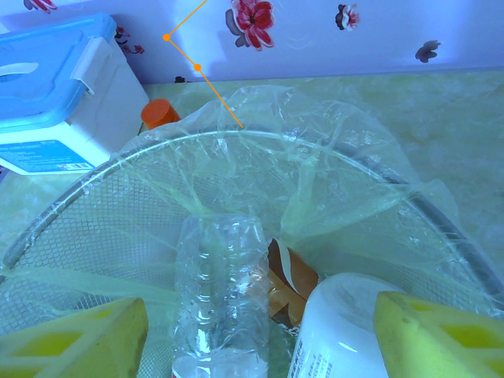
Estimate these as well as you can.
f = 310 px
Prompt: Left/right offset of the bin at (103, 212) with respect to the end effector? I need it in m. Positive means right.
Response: -0.099

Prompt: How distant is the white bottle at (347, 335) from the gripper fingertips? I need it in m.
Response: 0.088

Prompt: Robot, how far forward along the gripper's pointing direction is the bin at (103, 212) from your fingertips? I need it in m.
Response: 0.102

